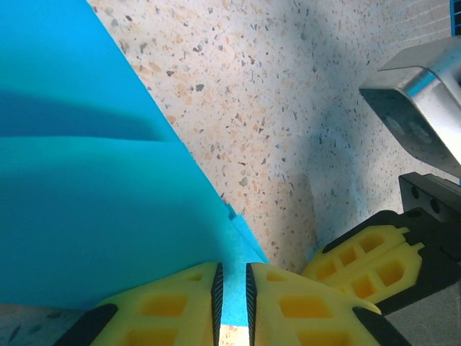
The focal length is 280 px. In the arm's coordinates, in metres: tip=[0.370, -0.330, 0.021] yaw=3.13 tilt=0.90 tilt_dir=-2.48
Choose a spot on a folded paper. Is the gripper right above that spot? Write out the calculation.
Folded paper: at (94, 216)
Going straight down, the gripper lands at: (222, 271)
Offset right in the picture ≈ -0.042 m
Offset up in the picture ≈ 0.022 m
Picture right, in the arm's axes = (cos(yaw), sin(yaw)) = (cos(3.13), sin(3.13)) = (-1.000, 0.012)
Picture up, in the arm's axes = (-sin(yaw), cos(yaw)) = (-0.012, -1.000)
Move = offset right × picture right + offset up × picture up = -0.042 × (-1.000, 0.012) + 0.022 × (-0.012, -1.000) = (0.042, -0.023) m
Target = tip + move = (0.370, -0.330) + (0.042, -0.023) = (0.412, -0.353) m
Length of the move = √(0.042² + (-0.023)²) = 0.048 m
Lined up (within 0.02 m)? 0.048 ≥ 0.02, so no
